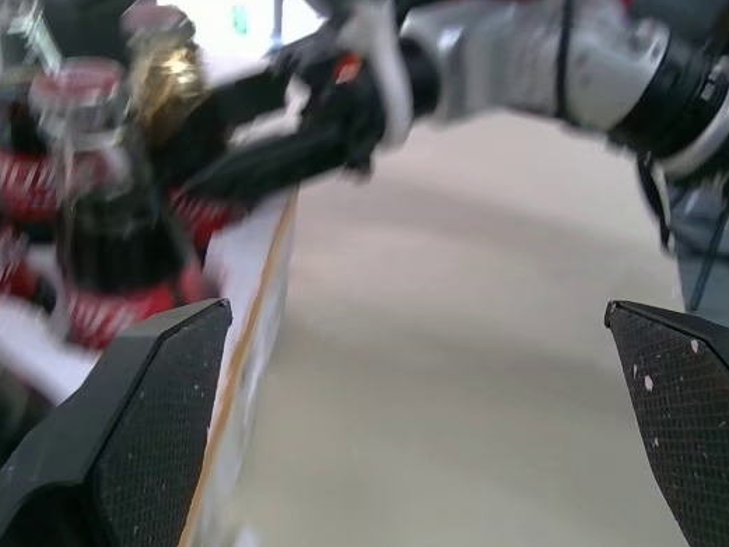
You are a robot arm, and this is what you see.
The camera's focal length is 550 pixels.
lens-to-point at (170, 423) distance (cm): 7.5
the point at (83, 7) camera depth (cm): 51.9
deeper object, the point at (2, 115) vs the point at (697, 148): point at (697, 148)
